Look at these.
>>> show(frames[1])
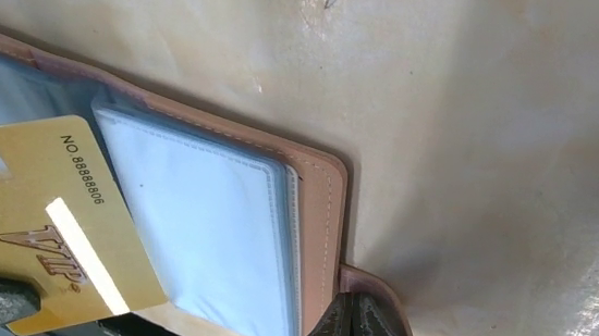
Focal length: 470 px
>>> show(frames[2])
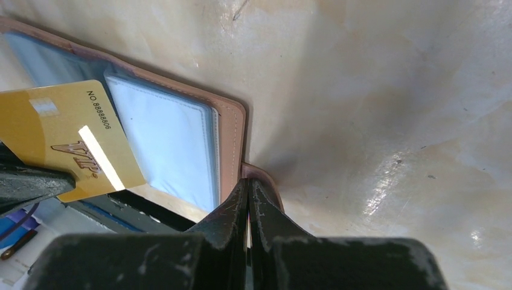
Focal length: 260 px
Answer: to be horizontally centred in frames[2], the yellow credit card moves right.
